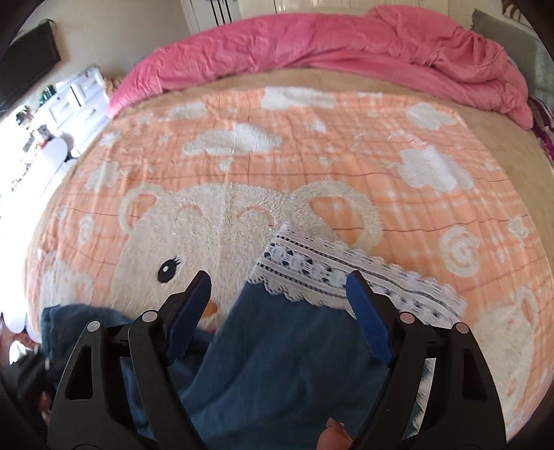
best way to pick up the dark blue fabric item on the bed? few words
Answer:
pinch a raised fold, lift slowly
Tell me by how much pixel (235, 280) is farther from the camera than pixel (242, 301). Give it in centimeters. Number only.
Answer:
3.6
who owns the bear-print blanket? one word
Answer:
Unknown
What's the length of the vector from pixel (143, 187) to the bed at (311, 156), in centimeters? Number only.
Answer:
27.4
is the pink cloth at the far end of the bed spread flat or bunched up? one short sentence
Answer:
It's bunched up across the far end of the bed.
